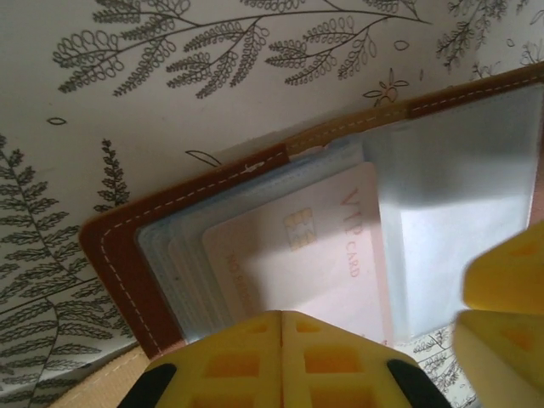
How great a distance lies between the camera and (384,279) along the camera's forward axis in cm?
11.7

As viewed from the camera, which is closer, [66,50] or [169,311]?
[66,50]

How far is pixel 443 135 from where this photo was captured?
109 millimetres

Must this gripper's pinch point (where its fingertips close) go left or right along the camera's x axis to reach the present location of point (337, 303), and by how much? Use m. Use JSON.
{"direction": "right", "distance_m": 0.019}

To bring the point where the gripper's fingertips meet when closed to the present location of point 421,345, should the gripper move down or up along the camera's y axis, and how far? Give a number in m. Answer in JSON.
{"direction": "down", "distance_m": 0.040}

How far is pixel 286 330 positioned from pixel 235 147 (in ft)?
0.162

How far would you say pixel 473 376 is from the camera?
7.0 cm

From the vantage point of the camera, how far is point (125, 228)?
0.266ft

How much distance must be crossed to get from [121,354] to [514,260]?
0.350ft

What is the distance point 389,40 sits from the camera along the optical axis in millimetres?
105

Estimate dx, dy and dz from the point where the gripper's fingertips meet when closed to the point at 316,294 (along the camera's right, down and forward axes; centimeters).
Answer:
(1.1, -0.6, 0.9)

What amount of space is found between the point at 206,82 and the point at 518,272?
88 millimetres

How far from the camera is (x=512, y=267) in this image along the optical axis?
0.253ft

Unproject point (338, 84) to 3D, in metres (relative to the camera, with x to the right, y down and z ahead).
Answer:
(0.020, -0.037, 0.101)

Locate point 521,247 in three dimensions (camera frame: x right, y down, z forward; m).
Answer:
(0.060, 0.011, 0.080)

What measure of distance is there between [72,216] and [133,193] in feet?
0.048

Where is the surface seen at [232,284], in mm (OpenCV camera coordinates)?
(-12, 22, 92)

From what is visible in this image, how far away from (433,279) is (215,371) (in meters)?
0.100

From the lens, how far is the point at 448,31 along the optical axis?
11.5cm

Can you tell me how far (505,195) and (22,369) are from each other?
0.563 feet

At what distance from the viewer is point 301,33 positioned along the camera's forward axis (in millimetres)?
91

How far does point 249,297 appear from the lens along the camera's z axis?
95 millimetres

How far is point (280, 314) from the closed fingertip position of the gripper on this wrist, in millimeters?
10

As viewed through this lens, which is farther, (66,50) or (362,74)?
(362,74)

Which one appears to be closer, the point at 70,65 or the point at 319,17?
the point at 70,65
